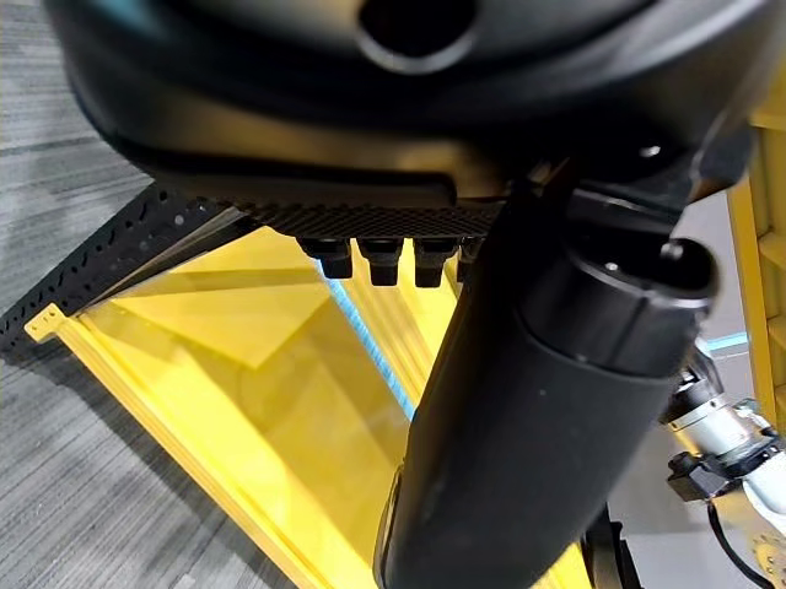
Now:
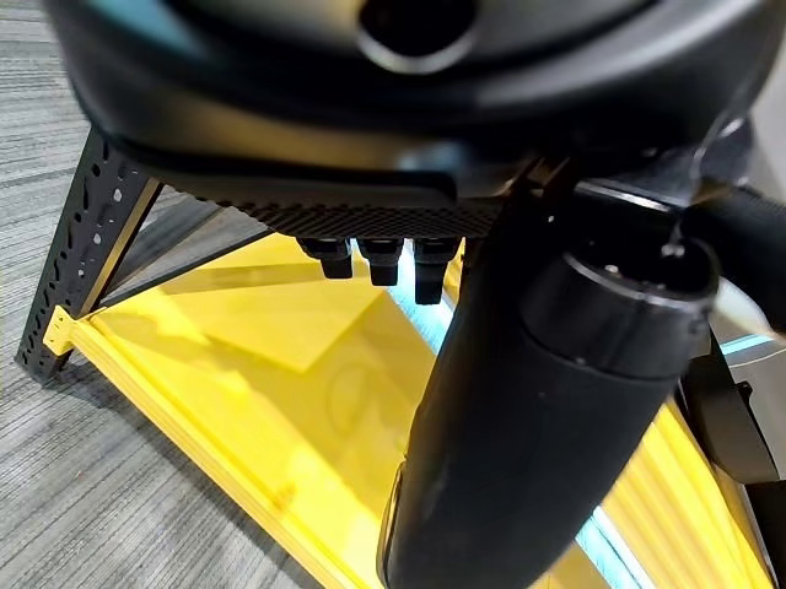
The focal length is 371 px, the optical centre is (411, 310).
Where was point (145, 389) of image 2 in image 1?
[124, 379]
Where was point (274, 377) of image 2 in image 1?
[231, 372]
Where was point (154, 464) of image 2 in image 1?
[106, 438]
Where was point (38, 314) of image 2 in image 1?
[26, 306]
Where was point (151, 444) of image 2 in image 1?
[104, 421]
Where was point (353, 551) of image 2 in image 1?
[284, 518]
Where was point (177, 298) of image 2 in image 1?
[152, 299]
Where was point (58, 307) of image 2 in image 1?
[52, 304]
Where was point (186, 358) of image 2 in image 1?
[158, 353]
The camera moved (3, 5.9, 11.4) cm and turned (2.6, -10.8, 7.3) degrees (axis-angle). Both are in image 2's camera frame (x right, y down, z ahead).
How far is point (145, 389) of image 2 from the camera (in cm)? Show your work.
Same point in image 1: (124, 379)
Lens distortion: small
Without the rotation = (124, 379) rotated by (-2.6, 10.8, -7.3) degrees = (231, 416)
Parallax in x = 231 - 145 = 86 px
Pixels from centre = 231 - 411 = -180 px
Depth = (focal length * move right - pixels from centre * move ahead) / parallax = (371 * 3 - (-180) * 11.4) / 86 = (1113 - (-2052)) / 86 = 3165 / 86 = 36.8 cm
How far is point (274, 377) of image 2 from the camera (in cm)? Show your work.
Same point in image 1: (231, 372)
Lens distortion: small
Without the rotation = (231, 372) rotated by (-2.6, 10.8, -7.3) degrees = (319, 402)
Parallax in x = 319 - 274 = 45 px
Pixels from centre = 319 - 411 = -92 px
Depth = (focal length * move right - pixels from centre * move ahead) / parallax = (371 * 3 - (-92) * 11.4) / 45 = (1113 - (-1048.8)) / 45 = 2161.8 / 45 = 48.0 cm
